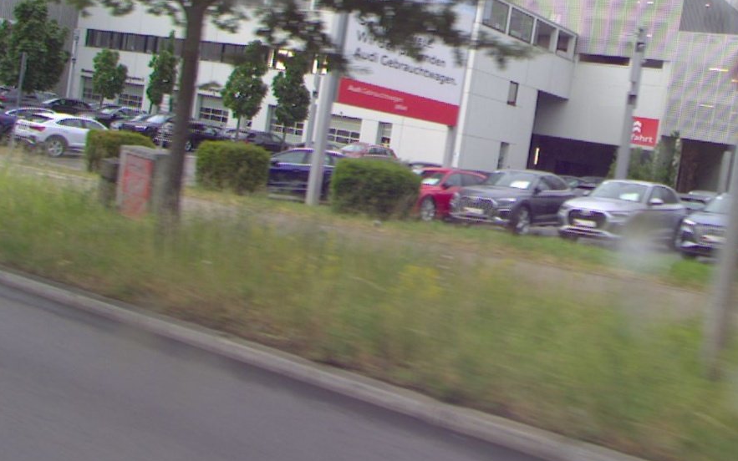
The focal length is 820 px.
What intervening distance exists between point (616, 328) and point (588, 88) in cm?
5955

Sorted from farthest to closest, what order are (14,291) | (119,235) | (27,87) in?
(27,87)
(119,235)
(14,291)

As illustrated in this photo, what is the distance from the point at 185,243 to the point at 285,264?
221cm

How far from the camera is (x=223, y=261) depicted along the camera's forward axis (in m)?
7.94

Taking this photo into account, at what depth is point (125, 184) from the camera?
12.3 m

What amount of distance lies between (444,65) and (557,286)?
18.0m

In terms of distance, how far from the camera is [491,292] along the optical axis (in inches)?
282

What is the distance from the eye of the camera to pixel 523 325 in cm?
677

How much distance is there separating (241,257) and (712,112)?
55001 mm

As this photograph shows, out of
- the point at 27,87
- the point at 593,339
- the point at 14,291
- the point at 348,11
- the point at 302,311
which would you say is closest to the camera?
the point at 593,339

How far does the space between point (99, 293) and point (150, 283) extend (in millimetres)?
522

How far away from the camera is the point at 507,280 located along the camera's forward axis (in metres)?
7.76

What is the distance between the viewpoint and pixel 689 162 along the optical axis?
213 ft

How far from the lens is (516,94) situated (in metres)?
57.8

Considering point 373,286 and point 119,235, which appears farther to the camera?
point 119,235

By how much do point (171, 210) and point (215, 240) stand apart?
1227mm

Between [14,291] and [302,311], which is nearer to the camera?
[302,311]

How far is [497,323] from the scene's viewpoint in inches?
261

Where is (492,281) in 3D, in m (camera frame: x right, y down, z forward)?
(1.16, 0.45, 7.62)

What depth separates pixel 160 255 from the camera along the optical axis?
28.1 ft

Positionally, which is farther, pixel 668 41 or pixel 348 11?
pixel 668 41

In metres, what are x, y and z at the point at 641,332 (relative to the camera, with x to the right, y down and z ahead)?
(2.09, 0.76, 6.11)

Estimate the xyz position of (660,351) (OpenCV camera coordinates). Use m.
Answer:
(2.28, 0.91, 6.23)
